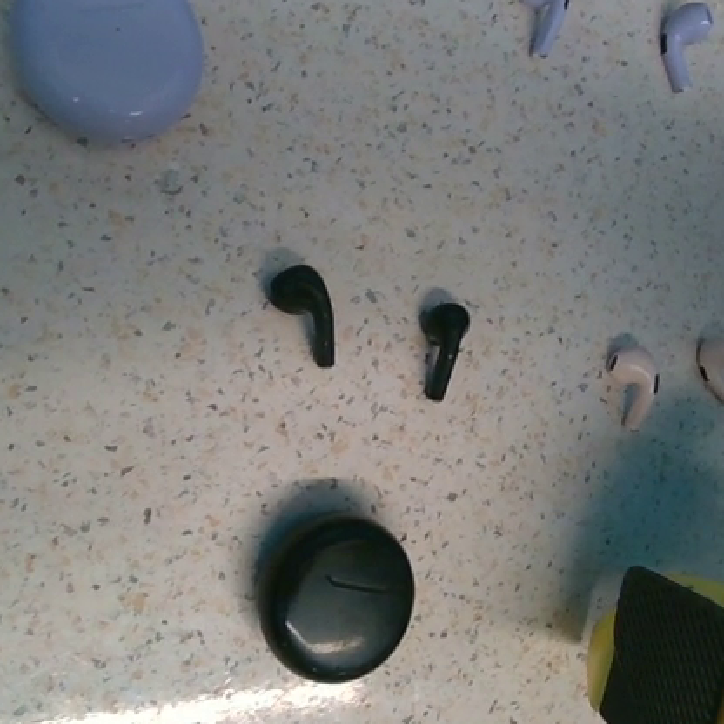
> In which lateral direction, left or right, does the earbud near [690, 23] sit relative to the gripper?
right
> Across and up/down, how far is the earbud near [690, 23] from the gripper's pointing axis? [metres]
right by 0.155, up by 0.070
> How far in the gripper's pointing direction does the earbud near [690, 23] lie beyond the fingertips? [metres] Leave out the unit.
0.232
